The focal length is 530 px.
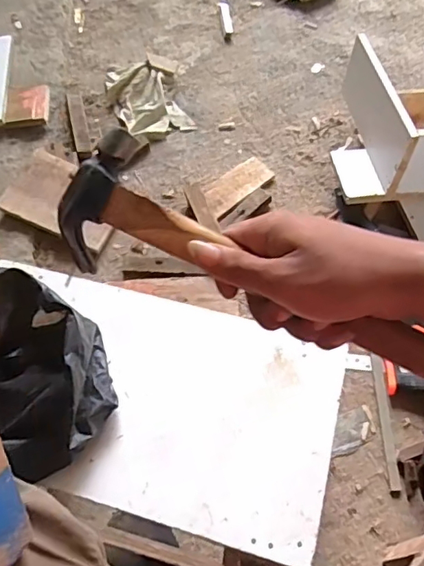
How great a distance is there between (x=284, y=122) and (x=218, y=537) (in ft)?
2.77

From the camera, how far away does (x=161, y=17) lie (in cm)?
128.6

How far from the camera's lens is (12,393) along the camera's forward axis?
1.727ft

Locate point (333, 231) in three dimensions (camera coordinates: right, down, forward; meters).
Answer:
(0.069, -0.029, 0.299)

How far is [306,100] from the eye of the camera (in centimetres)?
113.4

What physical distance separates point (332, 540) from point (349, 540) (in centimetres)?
2.3

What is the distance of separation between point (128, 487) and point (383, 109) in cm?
72.5

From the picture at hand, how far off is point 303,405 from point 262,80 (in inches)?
33.04

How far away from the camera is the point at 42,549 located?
374mm

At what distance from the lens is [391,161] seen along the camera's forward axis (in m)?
0.91

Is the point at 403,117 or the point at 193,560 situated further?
the point at 403,117

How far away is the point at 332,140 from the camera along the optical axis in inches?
42.21

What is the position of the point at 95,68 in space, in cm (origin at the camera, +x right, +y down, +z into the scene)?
(-26.4, -48.9, 120.4)

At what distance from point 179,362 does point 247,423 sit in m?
0.10

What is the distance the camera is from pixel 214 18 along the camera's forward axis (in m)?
1.28

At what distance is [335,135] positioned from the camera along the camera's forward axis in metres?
1.08

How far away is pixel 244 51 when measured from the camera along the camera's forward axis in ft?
4.00

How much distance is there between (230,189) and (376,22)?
628 millimetres

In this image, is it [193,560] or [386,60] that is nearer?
[193,560]

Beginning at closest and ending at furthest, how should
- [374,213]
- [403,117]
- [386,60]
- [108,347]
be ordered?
[108,347] < [403,117] < [374,213] < [386,60]

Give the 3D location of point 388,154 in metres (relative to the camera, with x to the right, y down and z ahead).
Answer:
(0.311, -0.226, 0.915)

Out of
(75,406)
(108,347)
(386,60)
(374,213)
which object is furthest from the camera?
(386,60)

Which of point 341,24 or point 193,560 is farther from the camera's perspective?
point 341,24
